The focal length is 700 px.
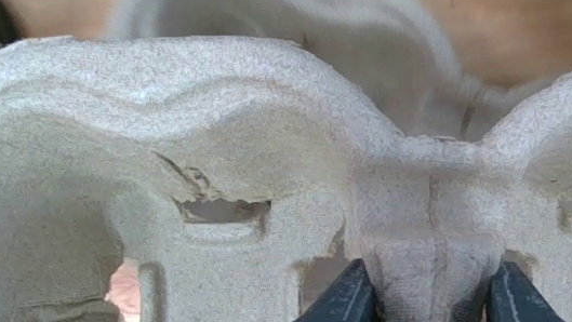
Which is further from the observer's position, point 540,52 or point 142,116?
point 540,52

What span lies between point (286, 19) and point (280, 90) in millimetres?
83

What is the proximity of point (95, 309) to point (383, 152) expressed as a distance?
0.090 m

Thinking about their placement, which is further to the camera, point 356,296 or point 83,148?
point 83,148

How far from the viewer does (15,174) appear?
0.515ft

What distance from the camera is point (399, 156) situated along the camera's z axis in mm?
130

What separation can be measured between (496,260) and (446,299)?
1.3 centimetres

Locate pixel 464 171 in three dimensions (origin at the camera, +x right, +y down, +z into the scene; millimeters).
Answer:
(34, 2, 130)

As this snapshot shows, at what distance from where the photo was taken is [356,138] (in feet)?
0.426

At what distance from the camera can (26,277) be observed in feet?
0.539

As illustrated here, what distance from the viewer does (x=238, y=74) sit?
0.437 ft

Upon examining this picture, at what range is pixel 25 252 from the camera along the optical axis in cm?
16.4

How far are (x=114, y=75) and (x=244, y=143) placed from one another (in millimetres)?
27

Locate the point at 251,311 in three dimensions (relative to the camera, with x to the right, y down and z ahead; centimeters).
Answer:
(-0.7, 3.6, 16.7)

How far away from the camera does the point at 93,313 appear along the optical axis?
0.591ft

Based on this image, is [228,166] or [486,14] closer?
[228,166]

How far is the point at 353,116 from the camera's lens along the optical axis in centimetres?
13.0
